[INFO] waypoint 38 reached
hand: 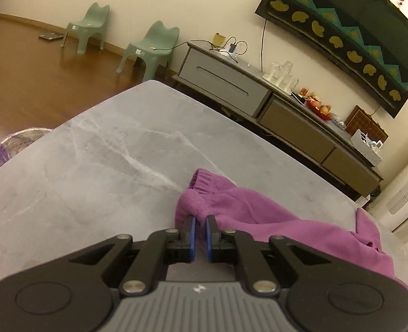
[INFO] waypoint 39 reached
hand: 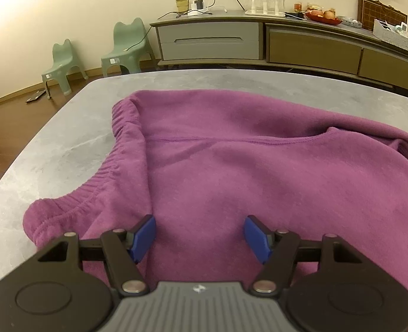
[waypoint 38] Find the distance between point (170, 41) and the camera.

156.8 cm

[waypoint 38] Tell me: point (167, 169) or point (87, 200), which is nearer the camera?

point (87, 200)

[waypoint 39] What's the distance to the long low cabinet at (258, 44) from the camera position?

105.4 cm

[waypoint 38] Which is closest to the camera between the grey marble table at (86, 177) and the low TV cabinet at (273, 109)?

the grey marble table

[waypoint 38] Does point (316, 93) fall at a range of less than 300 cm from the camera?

yes

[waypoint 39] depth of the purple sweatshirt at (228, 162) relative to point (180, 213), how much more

2.5 cm

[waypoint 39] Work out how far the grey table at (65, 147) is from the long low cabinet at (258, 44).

114.6 cm

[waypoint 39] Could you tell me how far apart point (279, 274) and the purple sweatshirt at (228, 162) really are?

11.8 cm

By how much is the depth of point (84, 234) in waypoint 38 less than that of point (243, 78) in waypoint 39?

10.7 cm

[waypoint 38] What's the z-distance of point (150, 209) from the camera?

29.2 cm

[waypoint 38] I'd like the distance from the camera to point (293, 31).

126.3 cm

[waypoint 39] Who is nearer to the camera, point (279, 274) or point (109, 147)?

point (279, 274)

